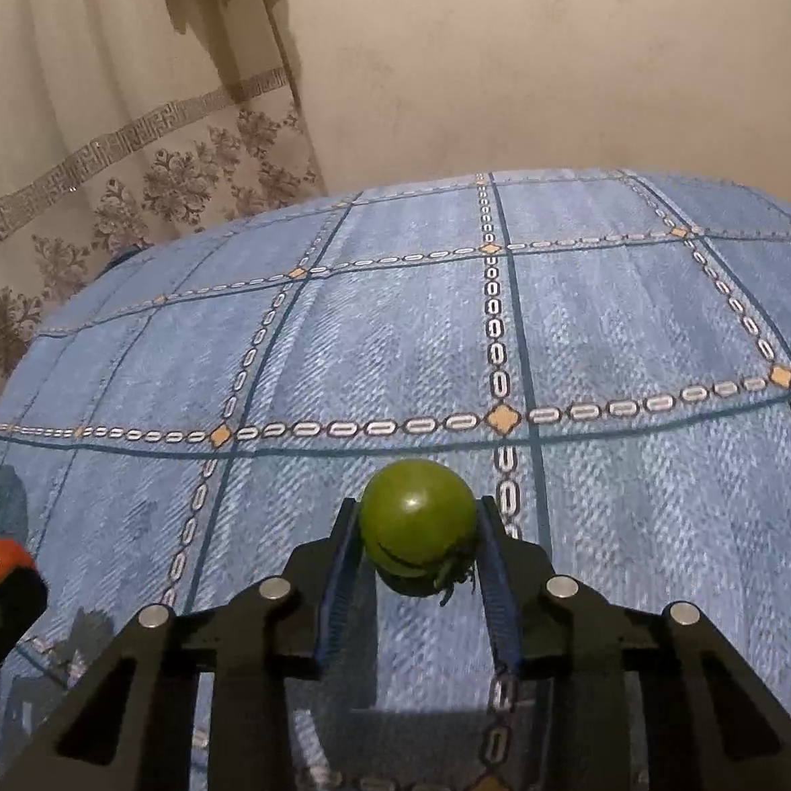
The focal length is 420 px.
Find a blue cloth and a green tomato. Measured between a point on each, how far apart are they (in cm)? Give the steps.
Blue cloth: pixel (689, 395), depth ≈ 13.7 cm
Green tomato: pixel (416, 511), depth ≈ 10.4 cm
Difference across the image ≈ 11.0 cm
Depth difference = 13.7 - 10.4 = 3.3 cm
Straight-line distance = √(difference across the image² + depth difference²) = √(11.0² + 3.3²) = 11.5 cm
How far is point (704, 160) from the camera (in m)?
0.688
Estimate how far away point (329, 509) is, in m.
0.143
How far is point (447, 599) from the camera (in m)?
0.115
